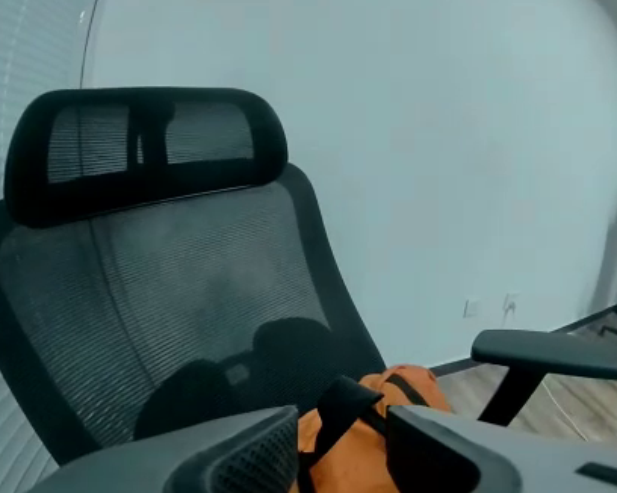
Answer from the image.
### What's the range from the camera to the spot at (363, 274) in centimeters?
Around 73 cm

### Which one's nearer, the spot at (433, 303) or the spot at (250, 192)?
The spot at (250, 192)

### Need depth of the spot at (155, 354) from the camera. Give it in centimeters.
Around 21 cm

### Estimate how far from the lens the spot at (212, 316) is. Give it in centimeters.
Around 27 cm

### Depth to the spot at (477, 167), please. Give it in centimeters.
Around 68 cm

